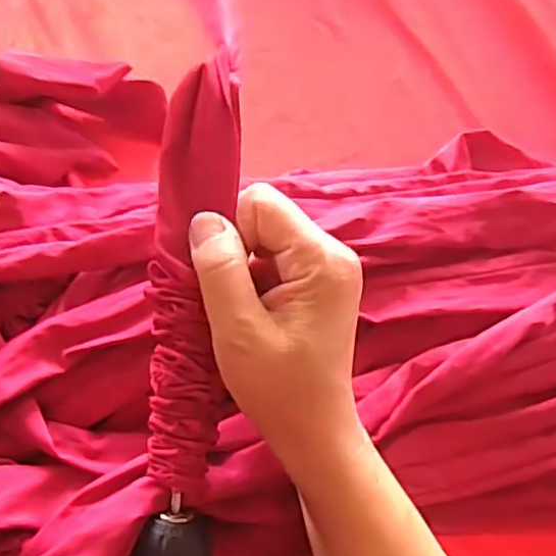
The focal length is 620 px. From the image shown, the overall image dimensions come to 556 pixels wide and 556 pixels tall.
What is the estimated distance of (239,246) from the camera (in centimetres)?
26.9

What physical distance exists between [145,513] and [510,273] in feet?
0.826

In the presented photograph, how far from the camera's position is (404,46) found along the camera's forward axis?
0.515 meters

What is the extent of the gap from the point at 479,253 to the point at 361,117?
14.8cm

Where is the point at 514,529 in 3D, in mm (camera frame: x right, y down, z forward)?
(138, 151, 370)

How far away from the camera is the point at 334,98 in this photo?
1.610ft

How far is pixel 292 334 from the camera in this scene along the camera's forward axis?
25.9cm

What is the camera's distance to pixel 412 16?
527mm

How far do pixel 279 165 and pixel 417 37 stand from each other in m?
0.166

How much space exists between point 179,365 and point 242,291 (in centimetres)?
4.7

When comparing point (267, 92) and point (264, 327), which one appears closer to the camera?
point (264, 327)

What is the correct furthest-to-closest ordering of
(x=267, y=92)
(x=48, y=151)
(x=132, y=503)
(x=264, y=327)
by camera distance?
(x=267, y=92)
(x=48, y=151)
(x=132, y=503)
(x=264, y=327)

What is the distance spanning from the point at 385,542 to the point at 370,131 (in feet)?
0.993

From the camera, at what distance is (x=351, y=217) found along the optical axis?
37.2 cm

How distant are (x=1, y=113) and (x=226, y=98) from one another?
0.228 metres

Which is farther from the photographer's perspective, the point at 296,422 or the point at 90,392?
the point at 90,392

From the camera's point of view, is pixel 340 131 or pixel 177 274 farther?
pixel 340 131

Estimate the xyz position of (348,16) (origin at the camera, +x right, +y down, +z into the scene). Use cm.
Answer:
(4.9, -19.7, 51.9)

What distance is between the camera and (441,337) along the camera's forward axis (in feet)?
1.200

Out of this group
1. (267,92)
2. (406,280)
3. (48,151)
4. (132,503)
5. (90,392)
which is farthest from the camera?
(267,92)

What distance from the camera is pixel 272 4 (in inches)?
20.18

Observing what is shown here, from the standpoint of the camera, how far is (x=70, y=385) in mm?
326

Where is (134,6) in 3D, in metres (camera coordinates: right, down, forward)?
(-0.113, -0.203, 0.493)
